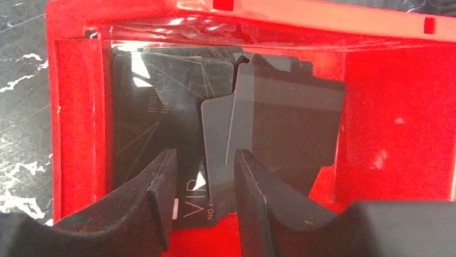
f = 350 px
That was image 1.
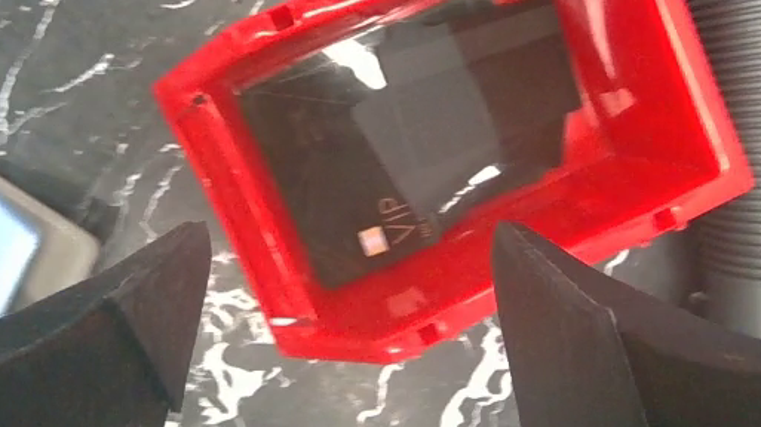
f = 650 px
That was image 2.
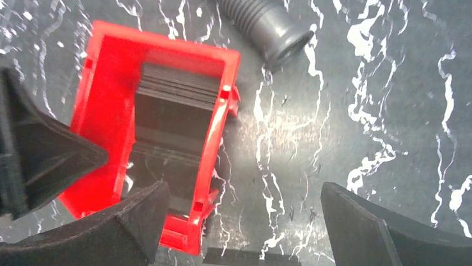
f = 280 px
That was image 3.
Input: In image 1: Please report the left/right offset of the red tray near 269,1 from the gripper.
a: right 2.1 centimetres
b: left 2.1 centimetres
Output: a
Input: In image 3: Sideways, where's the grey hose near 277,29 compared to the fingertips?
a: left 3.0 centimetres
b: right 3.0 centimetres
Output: b
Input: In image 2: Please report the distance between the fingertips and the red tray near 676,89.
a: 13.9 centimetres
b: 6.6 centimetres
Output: a
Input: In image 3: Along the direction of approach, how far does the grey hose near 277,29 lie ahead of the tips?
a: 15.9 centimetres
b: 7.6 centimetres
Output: a
